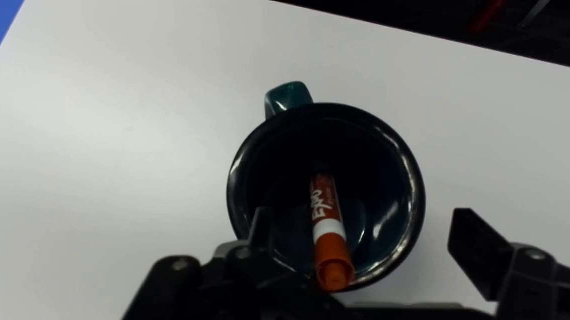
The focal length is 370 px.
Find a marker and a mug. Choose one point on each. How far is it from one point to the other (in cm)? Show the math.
Marker: at (332, 262), depth ≈ 16.5 cm
Mug: at (328, 133), depth ≈ 21.7 cm
Offset in the image plane ≈ 6.5 cm
Depth offset = 21.7 − 16.5 = 5.2 cm
Total distance = √(offset in the image plane² + depth offset²) = √(6.5² + 5.2²) = 8.3 cm
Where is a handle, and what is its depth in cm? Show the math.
Pixel: (288, 95)
Edge pixels: (264, 105), (307, 90)
Size in the image = √((307 − 264)² + (105 − 90)²) = 46 px
Actual size ≈ 2.9 cm
Distance = focal length × actual size / size in the image = 370 × 2.9 / 46 = 23.3 cm
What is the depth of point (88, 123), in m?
0.292
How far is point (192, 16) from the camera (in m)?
0.323
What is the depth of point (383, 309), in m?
0.096
